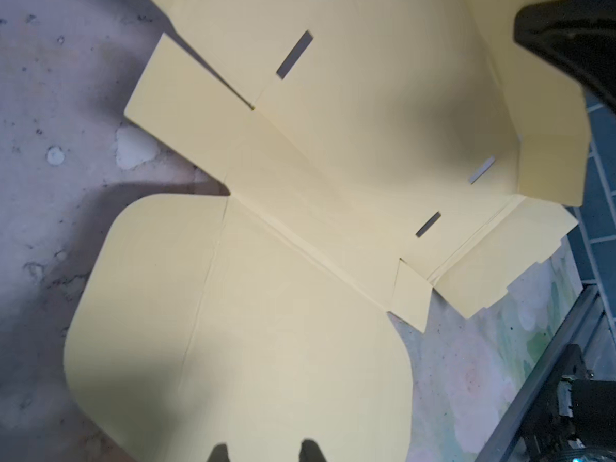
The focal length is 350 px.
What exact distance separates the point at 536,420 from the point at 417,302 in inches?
7.66

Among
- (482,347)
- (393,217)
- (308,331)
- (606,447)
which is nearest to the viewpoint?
(308,331)

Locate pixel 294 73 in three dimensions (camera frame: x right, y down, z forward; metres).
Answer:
(-0.008, -0.066, 0.163)

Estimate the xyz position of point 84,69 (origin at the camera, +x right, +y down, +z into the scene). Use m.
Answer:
(-0.095, -0.063, 0.140)

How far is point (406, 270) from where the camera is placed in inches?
10.34

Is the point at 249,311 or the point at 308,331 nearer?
the point at 249,311

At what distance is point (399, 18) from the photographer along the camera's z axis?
172 millimetres

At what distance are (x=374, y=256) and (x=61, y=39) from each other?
0.196 metres

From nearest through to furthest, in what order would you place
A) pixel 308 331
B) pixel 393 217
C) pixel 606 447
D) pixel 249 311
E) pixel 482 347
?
1. pixel 249 311
2. pixel 308 331
3. pixel 393 217
4. pixel 482 347
5. pixel 606 447

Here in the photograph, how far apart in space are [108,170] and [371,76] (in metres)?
0.129

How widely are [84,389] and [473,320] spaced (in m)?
0.312

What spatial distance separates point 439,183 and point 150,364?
0.639 feet

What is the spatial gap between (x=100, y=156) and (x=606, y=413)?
1.539 ft

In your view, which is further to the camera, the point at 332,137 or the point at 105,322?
the point at 332,137

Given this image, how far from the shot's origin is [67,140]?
0.129m

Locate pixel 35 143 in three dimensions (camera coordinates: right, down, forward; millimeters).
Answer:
(-103, -31, 121)

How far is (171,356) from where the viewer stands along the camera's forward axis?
0.130 metres

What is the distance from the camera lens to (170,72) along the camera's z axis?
0.132 metres

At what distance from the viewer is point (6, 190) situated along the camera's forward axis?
0.111 metres

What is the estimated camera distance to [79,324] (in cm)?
11.3

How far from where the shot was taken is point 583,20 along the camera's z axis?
15.5 centimetres

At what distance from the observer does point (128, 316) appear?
123 millimetres

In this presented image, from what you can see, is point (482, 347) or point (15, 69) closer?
point (15, 69)
